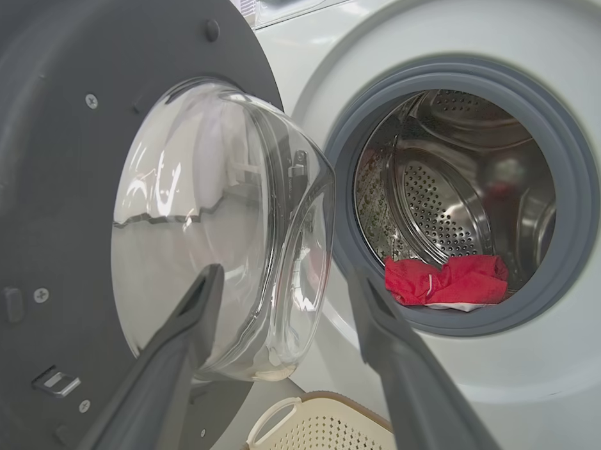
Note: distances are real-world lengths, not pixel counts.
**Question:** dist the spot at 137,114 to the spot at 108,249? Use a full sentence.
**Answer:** The distance from the spot at 137,114 to the spot at 108,249 is 8.7cm.

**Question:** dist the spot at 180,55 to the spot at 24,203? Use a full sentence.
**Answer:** The distance from the spot at 180,55 to the spot at 24,203 is 15.3cm.

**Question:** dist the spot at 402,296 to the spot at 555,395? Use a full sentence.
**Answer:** The distance from the spot at 402,296 to the spot at 555,395 is 20.1cm.

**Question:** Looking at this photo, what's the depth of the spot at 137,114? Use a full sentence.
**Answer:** The estimated depth of the spot at 137,114 from the camera is 19.5cm.

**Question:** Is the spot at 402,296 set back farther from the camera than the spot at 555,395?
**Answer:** yep

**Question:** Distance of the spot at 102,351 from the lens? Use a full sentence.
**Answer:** In camera coordinates, the spot at 102,351 has a depth of 17.4cm.

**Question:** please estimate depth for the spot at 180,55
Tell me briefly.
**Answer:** The camera is separated from the spot at 180,55 by 22.8cm.

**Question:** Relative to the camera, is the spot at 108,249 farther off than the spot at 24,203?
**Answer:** yep

